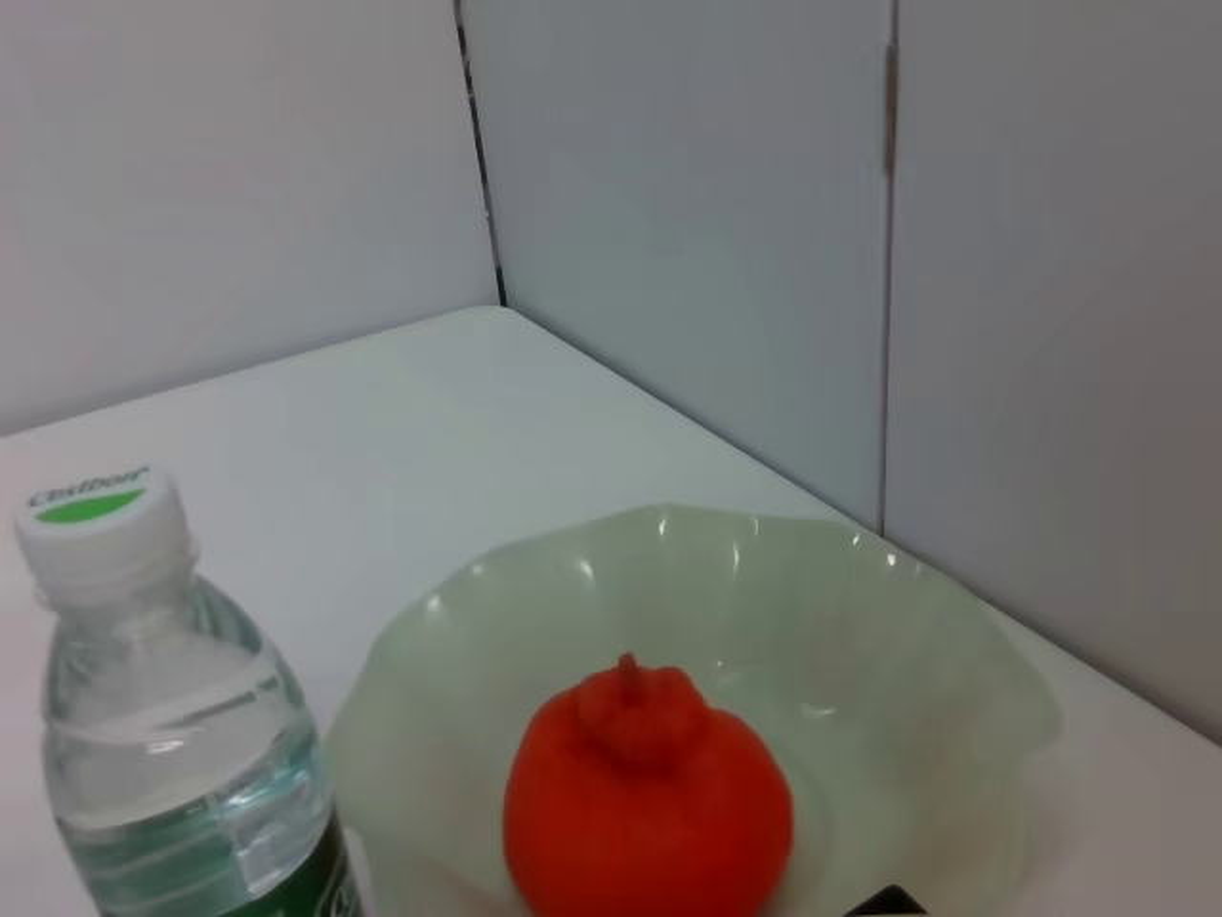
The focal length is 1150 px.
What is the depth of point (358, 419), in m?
0.674
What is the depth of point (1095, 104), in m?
0.357
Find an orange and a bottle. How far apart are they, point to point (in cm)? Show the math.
Orange: pixel (646, 805), depth ~ 32.4 cm
Bottle: pixel (165, 747), depth ~ 25.3 cm
Offset in the image plane ~ 11.1 cm
Depth offset = 32.4 - 25.3 = 7.1 cm
Straight-line distance = sqrt(offset in the image plane**2 + depth offset**2) = sqrt(11.1**2 + 7.1**2) = 13.2 cm
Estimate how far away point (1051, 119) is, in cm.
37.2
